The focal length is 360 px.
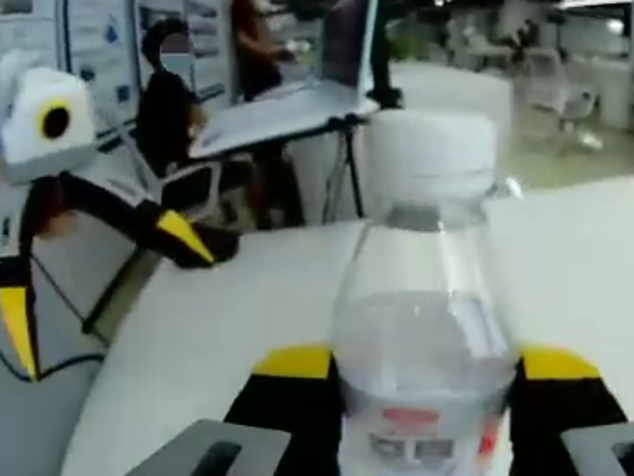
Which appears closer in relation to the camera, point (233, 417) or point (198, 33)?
point (233, 417)

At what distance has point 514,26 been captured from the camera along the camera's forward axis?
13.037 feet

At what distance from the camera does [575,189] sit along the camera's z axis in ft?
1.467

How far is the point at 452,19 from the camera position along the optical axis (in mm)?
4198

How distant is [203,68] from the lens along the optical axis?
327.5 cm

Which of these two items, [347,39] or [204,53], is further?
[204,53]

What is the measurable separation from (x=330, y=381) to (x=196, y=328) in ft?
0.988

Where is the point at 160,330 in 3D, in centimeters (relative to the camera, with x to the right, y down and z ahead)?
(-17.7, 10.3, 36.3)

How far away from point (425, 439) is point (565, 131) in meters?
3.509

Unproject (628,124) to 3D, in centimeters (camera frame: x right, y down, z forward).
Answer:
(323.7, -114.4, 262.4)

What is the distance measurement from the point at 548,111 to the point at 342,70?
272.0 cm

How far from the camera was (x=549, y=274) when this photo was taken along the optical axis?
0.312m

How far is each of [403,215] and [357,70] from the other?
1.408 feet

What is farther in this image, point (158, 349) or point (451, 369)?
point (158, 349)

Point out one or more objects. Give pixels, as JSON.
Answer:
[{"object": "clear water bottle", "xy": [420, 359]}]

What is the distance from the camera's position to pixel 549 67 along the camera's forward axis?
7.133ft

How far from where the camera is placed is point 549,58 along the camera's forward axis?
2.120 m

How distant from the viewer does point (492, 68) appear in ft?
14.425
